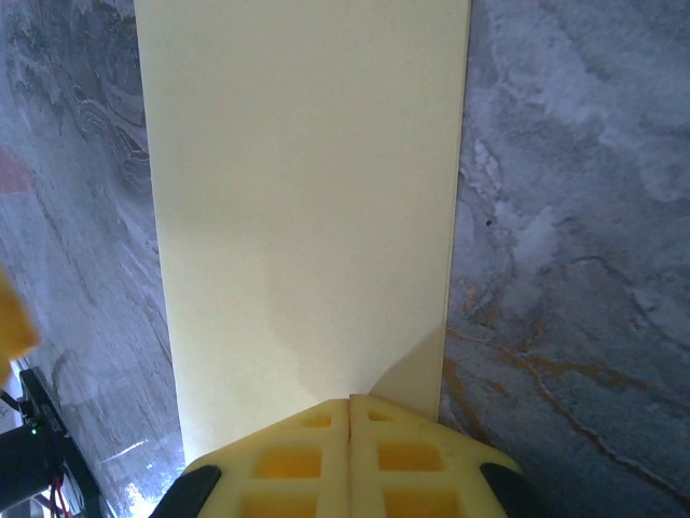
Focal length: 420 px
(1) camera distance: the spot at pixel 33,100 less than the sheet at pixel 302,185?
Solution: no
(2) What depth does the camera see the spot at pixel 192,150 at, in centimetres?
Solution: 12.1
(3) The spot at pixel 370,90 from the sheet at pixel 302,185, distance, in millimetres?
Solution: 26
